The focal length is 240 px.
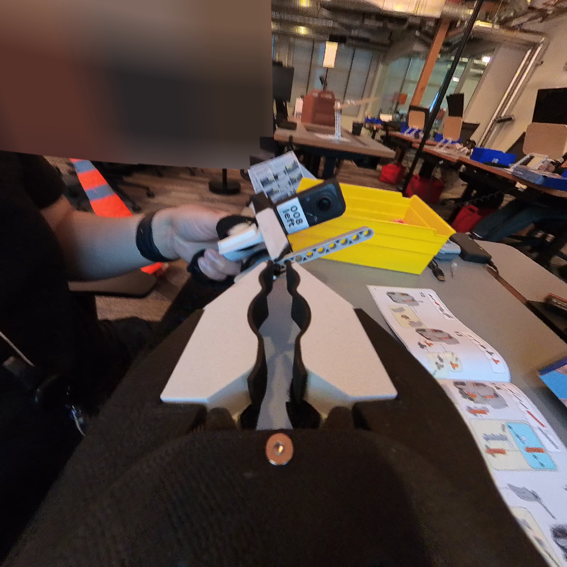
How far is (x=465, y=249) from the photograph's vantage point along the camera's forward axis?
0.56 m

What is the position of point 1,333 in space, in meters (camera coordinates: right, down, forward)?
(-0.221, 0.039, 0.186)

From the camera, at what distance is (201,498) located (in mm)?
43

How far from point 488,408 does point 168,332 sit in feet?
1.19

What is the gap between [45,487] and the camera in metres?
0.21

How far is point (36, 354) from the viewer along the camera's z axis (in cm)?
21.3

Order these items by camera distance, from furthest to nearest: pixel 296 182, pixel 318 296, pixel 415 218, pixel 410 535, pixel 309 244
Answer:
pixel 296 182 > pixel 415 218 > pixel 309 244 > pixel 318 296 > pixel 410 535

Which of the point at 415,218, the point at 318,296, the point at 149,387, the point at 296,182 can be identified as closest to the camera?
the point at 149,387

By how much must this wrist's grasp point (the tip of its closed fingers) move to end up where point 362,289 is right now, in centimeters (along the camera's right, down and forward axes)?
(14.2, 2.4, 26.7)

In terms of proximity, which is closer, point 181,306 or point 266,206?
point 266,206

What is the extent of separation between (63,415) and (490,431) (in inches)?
16.42

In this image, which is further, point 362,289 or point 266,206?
point 362,289

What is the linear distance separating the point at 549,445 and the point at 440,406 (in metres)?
0.32

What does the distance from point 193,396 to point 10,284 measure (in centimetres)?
24.6

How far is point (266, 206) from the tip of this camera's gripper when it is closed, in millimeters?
77

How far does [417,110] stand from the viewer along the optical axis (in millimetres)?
3739

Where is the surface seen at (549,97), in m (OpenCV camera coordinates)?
(1.891, -1.328, 1.694)

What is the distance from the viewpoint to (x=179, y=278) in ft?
4.86

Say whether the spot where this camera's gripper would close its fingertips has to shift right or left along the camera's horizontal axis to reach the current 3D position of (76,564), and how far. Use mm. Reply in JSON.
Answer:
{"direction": "left", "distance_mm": 30}

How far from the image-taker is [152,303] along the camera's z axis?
128.6 cm

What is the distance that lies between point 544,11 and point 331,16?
3712 millimetres

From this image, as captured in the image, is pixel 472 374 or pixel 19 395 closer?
pixel 19 395

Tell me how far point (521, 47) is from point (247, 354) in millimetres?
8481

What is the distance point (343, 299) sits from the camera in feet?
0.33

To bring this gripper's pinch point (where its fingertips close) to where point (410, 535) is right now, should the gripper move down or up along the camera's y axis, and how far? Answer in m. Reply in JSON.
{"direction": "down", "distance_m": 0.055}

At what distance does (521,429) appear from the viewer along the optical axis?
0.25 metres

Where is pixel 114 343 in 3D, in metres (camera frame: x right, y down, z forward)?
(-0.263, 0.092, 0.370)
